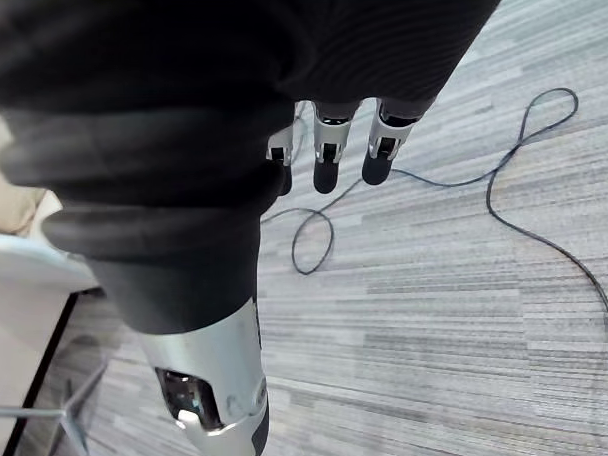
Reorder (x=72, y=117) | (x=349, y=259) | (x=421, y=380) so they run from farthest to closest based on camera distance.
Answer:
(x=349, y=259), (x=421, y=380), (x=72, y=117)

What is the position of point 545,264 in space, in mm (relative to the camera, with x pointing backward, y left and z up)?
(-520, -401, -61)

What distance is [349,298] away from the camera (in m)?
0.69

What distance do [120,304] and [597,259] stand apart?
65.0 centimetres

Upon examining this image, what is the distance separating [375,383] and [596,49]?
0.81 meters

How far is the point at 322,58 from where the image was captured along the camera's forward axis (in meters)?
0.07

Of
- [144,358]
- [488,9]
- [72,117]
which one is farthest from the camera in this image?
[144,358]

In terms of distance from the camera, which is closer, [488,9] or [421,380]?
[488,9]

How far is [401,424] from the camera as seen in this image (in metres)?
0.52

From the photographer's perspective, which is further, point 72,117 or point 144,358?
point 144,358

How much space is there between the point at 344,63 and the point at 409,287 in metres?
0.61

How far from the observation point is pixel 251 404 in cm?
7.9

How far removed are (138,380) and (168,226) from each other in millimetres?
1219

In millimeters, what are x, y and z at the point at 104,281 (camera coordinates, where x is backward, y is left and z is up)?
(-64, 43, -12)

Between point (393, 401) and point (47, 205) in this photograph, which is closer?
point (393, 401)

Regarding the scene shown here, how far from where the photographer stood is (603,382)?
16.28 inches

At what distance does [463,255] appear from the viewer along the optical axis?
0.60 m

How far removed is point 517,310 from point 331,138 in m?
0.52

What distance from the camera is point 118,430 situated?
95.0 cm

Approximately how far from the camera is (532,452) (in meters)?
0.42

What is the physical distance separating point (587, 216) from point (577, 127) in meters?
0.19

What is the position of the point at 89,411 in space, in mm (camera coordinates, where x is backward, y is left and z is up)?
(-1094, 821, -703)

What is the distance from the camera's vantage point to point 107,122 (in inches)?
1.89
